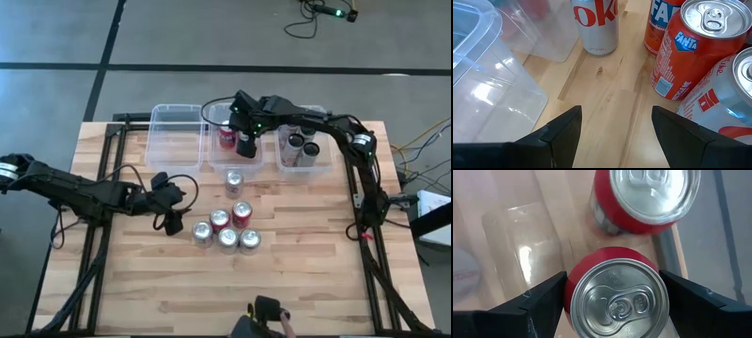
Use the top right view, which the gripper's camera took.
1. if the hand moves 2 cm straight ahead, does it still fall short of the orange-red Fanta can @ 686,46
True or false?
True
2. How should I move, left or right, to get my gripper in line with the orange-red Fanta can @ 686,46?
Right, no doubt.
